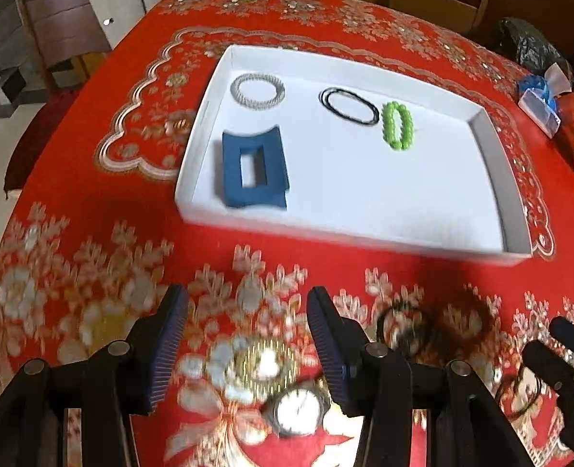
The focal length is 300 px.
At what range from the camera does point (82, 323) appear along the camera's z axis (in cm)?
17.8

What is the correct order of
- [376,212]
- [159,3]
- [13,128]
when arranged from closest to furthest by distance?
[376,212] < [159,3] < [13,128]

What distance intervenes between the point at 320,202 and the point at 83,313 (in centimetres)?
21.1

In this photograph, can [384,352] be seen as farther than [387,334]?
No

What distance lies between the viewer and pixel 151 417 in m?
0.162

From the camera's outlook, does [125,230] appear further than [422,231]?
No

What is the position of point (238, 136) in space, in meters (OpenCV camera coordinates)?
(-0.038, -0.079, 0.232)

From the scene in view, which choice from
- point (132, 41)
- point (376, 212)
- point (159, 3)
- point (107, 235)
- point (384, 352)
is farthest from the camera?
point (159, 3)

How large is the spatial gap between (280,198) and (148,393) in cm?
19.0

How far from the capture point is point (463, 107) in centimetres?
31.6

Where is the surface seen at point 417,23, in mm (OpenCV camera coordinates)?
(296, -431, 469)

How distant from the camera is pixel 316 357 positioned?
0.650 feet

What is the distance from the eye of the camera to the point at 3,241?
0.187m

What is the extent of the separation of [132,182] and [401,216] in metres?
0.241

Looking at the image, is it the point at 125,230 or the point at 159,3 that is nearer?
the point at 125,230

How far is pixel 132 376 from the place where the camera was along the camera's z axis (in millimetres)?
67

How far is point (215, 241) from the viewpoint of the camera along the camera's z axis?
222 mm

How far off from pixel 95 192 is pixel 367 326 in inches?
10.04

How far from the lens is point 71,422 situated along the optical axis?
14.5 centimetres

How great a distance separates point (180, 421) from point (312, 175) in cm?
22.2

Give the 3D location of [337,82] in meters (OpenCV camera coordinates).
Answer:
(0.064, -0.175, 0.314)

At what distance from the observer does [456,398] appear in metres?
0.061

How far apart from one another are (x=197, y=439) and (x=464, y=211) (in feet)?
1.019
